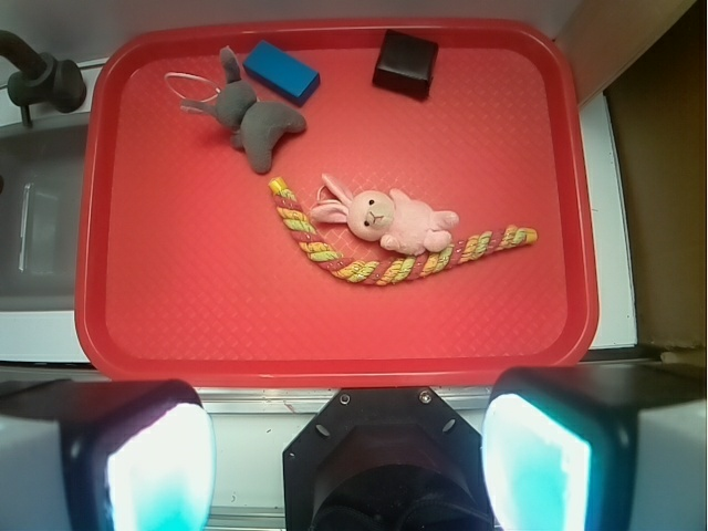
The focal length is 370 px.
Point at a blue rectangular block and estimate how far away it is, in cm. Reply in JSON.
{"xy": [282, 69], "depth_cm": 32.0}
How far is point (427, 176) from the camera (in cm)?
31.8
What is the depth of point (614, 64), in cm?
26.6
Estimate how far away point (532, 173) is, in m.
0.317
